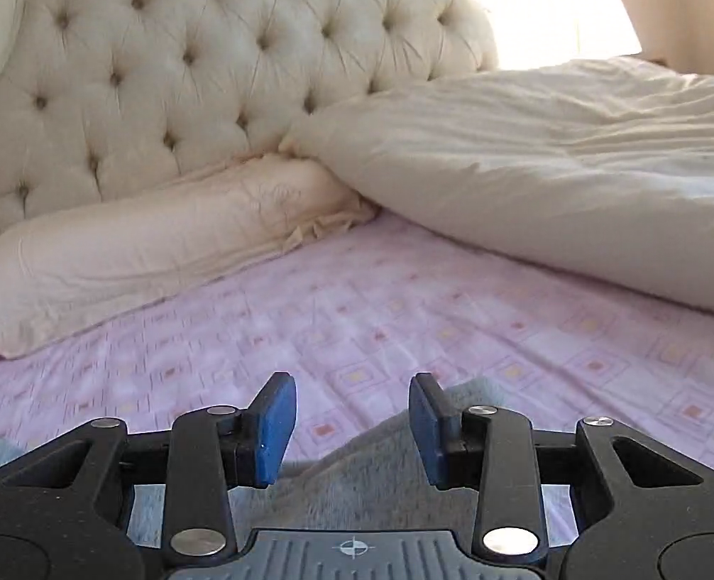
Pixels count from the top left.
Question: How far away from the viewer does point (122,203) sit? Give it in inches. Digits only.
Answer: 31.5

Question: distance from point (334,408) to point (122,203)? Give it in inches. Digits only.
Answer: 25.0

Question: Point (334,177) or point (301,36): which one is nearer the camera?
Answer: point (334,177)

Question: What depth would a depth sensor at the camera report for point (334,408)? Give it in inches. Digits only.
Answer: 13.0

Question: Estimate the depth separation of point (72,257) relative to point (75,454). Give it in inches. Digits only.
Answer: 20.9

Question: Is point (169,15) in excess of 70 inches from the lens?
Answer: No.

